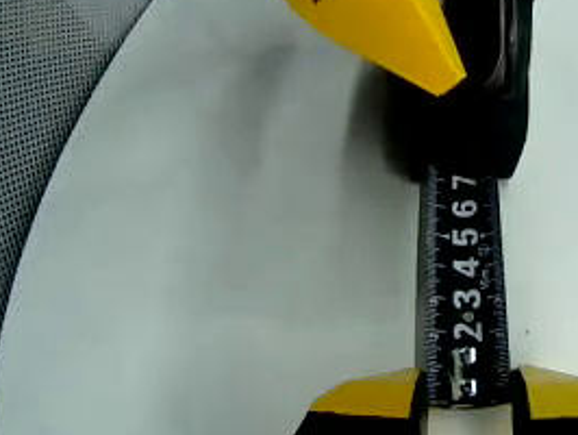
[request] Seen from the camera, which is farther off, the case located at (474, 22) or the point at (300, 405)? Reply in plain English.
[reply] Farther: the point at (300, 405)
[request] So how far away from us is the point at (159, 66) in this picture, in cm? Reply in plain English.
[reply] Looks like 24.9 centimetres.
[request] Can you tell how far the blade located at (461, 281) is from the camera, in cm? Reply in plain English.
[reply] Somewhere near 12.1 centimetres.
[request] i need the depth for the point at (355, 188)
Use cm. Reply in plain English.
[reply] Maybe 16.7 centimetres.
